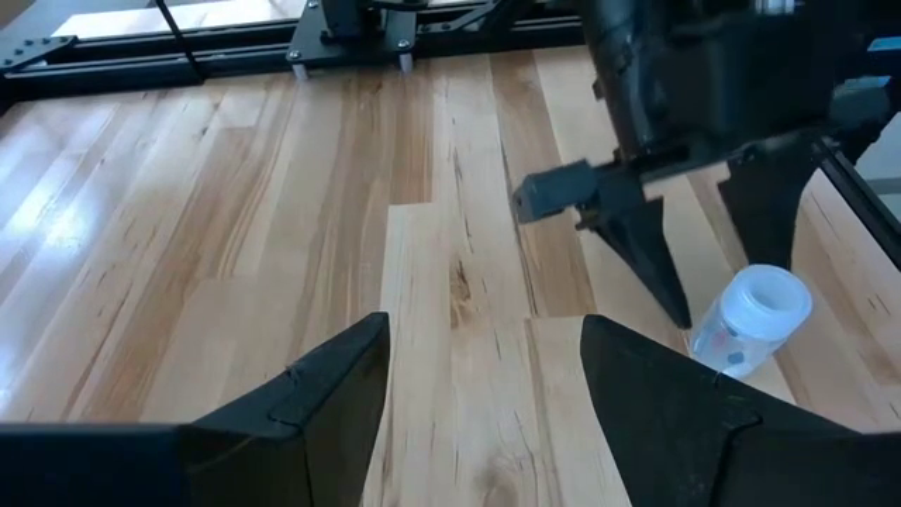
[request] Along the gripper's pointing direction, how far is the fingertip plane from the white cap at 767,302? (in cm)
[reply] Approximately 9.3 cm.
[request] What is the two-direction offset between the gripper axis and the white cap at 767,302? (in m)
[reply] 0.135 m to the right and 0.035 m down.
